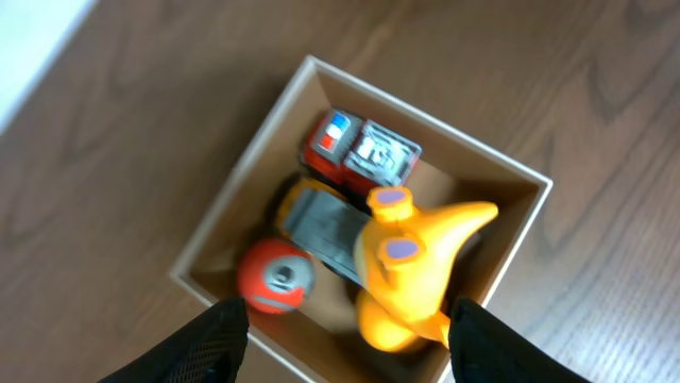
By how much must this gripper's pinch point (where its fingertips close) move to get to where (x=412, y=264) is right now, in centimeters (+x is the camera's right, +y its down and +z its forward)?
(3.9, 0.6, 9.3)

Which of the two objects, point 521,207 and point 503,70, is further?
point 503,70

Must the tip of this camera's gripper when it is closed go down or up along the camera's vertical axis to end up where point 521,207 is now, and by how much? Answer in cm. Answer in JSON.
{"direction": "up", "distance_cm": 2.2}

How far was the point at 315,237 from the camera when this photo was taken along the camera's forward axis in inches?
9.93

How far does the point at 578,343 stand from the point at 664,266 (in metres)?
0.10

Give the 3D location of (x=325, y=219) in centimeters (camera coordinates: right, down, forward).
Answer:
(-1.3, 2.0, 25.3)

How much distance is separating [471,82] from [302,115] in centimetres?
17.5

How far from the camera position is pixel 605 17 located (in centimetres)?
32.9

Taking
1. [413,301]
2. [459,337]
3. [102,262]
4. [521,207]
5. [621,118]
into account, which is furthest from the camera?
[102,262]

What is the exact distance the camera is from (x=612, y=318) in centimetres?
28.5

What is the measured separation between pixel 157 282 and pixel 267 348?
0.605ft

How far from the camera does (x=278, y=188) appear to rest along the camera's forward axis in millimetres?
311

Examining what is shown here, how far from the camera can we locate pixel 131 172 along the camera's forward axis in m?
0.37

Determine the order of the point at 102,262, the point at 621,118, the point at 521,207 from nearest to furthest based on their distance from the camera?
1. the point at 521,207
2. the point at 621,118
3. the point at 102,262

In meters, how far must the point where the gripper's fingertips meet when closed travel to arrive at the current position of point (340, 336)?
0.24

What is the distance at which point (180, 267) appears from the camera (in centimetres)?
25.1

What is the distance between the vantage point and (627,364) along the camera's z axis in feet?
0.91

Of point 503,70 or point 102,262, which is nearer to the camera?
point 503,70

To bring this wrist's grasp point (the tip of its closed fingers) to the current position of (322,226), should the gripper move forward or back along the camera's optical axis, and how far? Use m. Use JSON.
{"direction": "forward", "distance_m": 0.158}

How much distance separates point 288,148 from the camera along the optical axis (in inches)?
11.25

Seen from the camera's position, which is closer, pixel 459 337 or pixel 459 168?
pixel 459 337

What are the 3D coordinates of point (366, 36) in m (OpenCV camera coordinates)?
(0.024, -0.162, 0.360)

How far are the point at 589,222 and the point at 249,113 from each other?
0.34 m

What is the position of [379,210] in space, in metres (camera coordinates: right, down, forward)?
(0.022, 0.011, 0.202)

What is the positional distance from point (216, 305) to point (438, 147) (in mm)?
211

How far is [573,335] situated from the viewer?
0.29 metres
